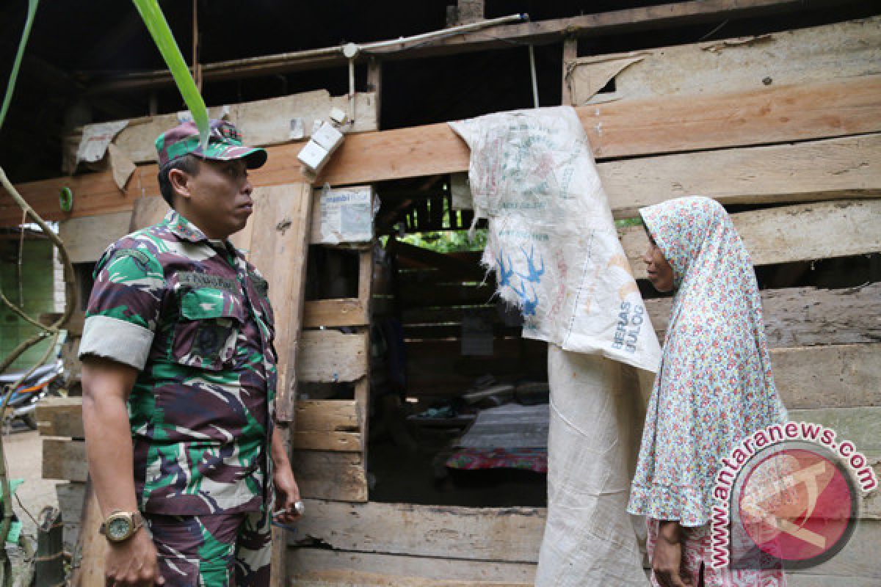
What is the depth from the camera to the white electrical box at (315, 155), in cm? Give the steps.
Edge pixels: (320, 145), (305, 168)
Real size across the line of sight ≈ 14.7 cm
Apparent size = sqrt((320 - 305)^2 + (168 - 145)^2) = 27 px
Focal length ≈ 540 px
Depth = focal length * real size / apparent size = 540 * 14.7 / 27 = 294.0 cm
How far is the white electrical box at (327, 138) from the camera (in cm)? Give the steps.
Edge pixels: (316, 128), (339, 145)
Real size across the line of sight ≈ 15.3 cm
Apparent size = sqrt((339 - 316)^2 + (145 - 128)^2) = 29 px
Depth = focal length * real size / apparent size = 540 * 15.3 / 29 = 284.9 cm
